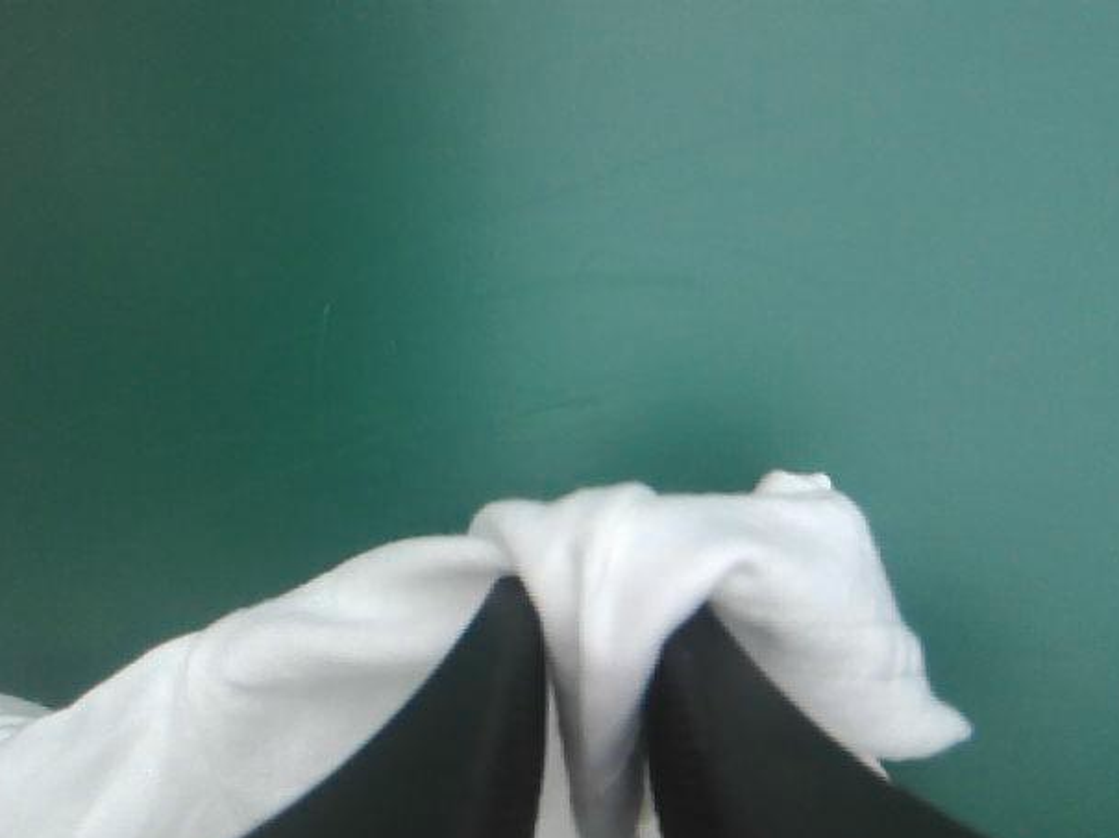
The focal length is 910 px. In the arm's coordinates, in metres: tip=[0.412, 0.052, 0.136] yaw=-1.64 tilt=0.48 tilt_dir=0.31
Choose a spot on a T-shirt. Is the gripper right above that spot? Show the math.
T-shirt: at (631, 557)
Going straight down, the gripper lands at: (583, 641)
Offset right in the picture ≈ 0.008 m
Offset up in the picture ≈ 0.013 m
Picture right, in the arm's axes = (cos(yaw), sin(yaw)) = (cos(-1.64), sin(-1.64)) = (-0.069, -0.998)
Picture up, in the arm's axes = (-sin(yaw), cos(yaw)) = (0.998, -0.069)
Move = offset right · picture right + offset up · picture up = 0.008 · (-0.069, -0.998) + 0.013 · (0.998, -0.069) = (0.012, -0.009) m
New position = tip + move = (0.412, 0.052) + (0.012, -0.009) = (0.424, 0.043) m
Length of the move = √(0.012² + (-0.009)²) = 0.015 m
Lined up (within 0.02 m)? 0.015 < 0.02, so yes
